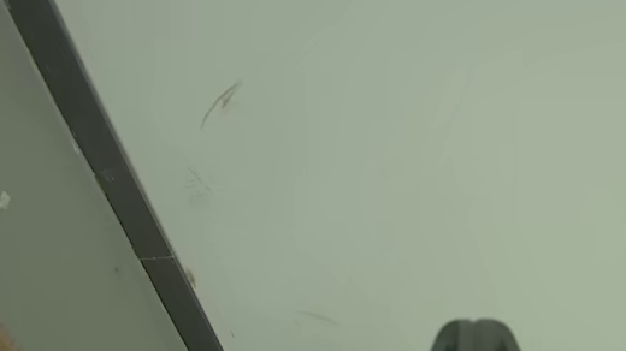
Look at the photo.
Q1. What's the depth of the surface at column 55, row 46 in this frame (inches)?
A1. ~25.7 in.

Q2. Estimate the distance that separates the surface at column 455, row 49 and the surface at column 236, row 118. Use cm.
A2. ~22.3 cm.

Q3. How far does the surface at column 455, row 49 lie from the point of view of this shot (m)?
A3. ~0.506 m.

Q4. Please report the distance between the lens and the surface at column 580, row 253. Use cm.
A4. ~52.8 cm.

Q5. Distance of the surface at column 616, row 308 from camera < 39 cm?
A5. Nope.

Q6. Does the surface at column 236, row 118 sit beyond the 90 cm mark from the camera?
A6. Nope.

